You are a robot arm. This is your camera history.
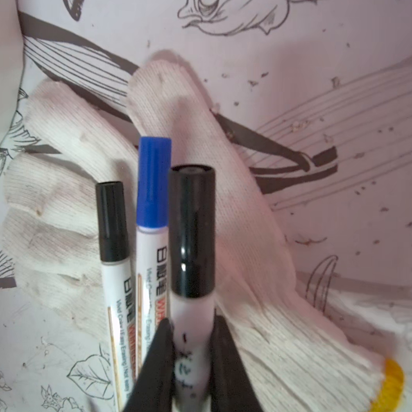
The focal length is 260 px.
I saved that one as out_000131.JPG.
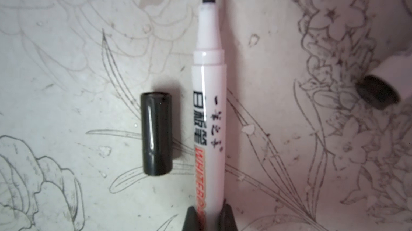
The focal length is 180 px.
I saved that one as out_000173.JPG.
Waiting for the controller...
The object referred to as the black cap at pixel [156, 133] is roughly 0.035 m long.
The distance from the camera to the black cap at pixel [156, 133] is 0.080 m.
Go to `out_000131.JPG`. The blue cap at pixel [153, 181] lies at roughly 0.105 m from the camera.
